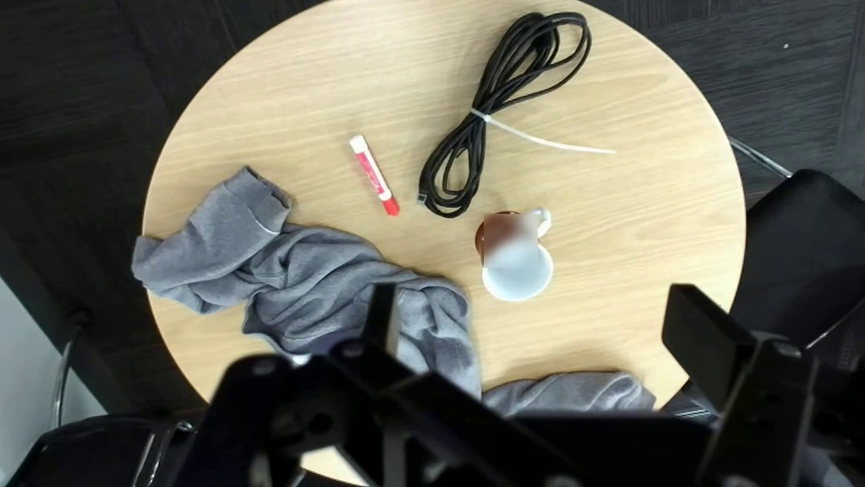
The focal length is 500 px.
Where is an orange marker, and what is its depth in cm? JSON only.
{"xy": [373, 173], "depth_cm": 65.8}
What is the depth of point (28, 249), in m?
1.463
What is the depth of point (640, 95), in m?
0.645
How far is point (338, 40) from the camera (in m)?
0.588
